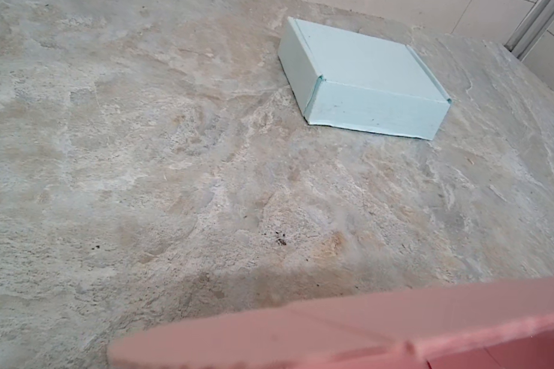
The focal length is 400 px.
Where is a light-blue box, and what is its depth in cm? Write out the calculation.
Position in the image: (362, 82)
Opposite edges: (282, 66), (450, 105)
Span in the image = √((450 − 282)² + (105 − 66)²) = 172 px
Real span ≈ 17.2 cm
Depth = focal length × real span / span in the image = 400 × 17.2 / 172 = 40.0 cm
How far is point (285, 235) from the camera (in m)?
0.276
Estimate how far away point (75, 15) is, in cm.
36.8
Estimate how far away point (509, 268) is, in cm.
33.1
